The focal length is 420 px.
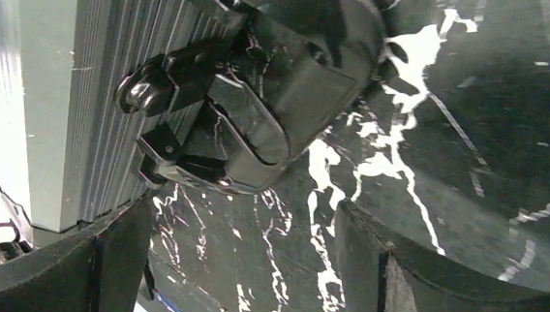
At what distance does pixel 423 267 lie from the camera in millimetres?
84

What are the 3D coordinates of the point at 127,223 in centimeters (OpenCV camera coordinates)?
(-4.4, 2.0, 12.4)

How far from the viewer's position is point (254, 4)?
0.429ft

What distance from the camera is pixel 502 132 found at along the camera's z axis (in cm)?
13.9

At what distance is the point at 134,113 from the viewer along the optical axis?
0.179 meters

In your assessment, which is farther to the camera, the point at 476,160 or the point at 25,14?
the point at 476,160

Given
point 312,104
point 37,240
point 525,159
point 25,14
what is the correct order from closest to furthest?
point 25,14
point 525,159
point 312,104
point 37,240

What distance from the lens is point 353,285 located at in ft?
0.402

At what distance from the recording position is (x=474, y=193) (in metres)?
0.155

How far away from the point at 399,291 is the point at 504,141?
0.271 feet

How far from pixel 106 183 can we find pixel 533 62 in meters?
0.199

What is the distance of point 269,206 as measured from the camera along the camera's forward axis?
0.242 metres

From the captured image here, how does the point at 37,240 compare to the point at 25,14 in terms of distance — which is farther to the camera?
the point at 37,240

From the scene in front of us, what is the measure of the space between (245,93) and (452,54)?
0.262 feet

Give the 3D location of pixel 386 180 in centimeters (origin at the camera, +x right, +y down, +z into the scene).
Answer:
(4.7, 1.0, 17.9)

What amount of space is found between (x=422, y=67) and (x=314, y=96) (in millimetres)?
39

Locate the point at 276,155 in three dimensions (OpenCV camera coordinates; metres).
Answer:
(0.001, 0.000, 0.182)

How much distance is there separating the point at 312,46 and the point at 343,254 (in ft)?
0.233

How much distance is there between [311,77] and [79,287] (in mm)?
101

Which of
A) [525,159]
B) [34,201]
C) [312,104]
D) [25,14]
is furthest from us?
[34,201]

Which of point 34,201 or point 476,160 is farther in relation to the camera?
point 34,201

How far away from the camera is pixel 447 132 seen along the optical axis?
15.2 cm

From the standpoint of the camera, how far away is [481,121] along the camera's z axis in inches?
5.60
